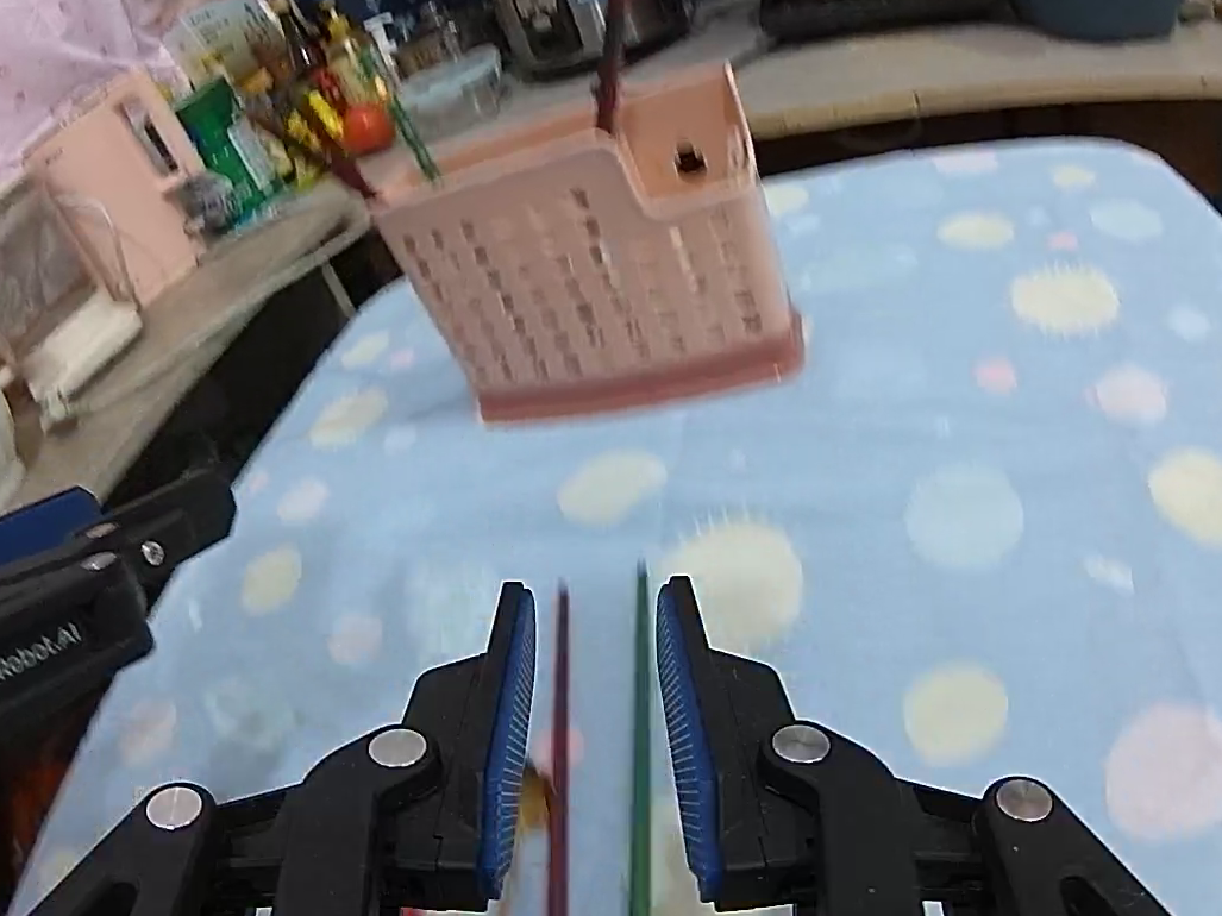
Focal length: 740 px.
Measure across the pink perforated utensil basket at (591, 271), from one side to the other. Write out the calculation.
Actual span ~ 15.6 cm
Edges: (546, 116), (624, 406)
Span in pixels = sqrt((624 - 546)**2 + (406 - 116)**2) = 300 px
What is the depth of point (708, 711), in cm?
8.0
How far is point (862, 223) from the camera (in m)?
0.45
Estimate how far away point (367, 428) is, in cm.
47.2
